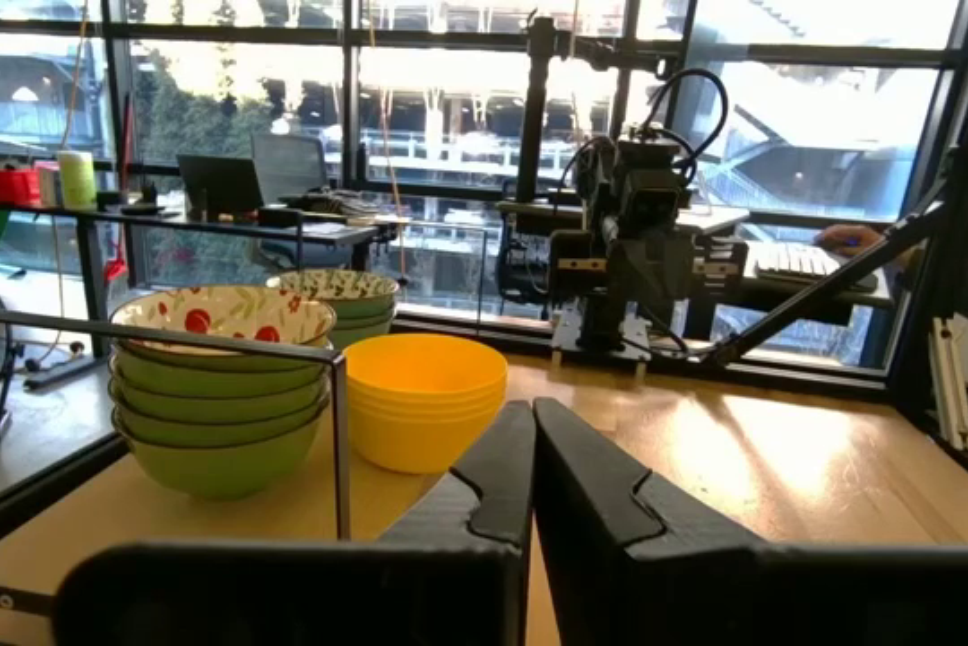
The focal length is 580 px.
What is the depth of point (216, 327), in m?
0.39
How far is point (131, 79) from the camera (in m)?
3.41
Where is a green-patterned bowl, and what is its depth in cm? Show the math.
Pixel: (169, 379)
Edges: (114, 372), (306, 384)
Size in the image = √((306 - 114)² + (384 - 372)²) = 192 px
True size ≈ 9.8 cm
Distance = focal length · true size / size in the image = 580 · 9.8 / 192 = 29.6 cm
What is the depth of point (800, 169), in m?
2.75
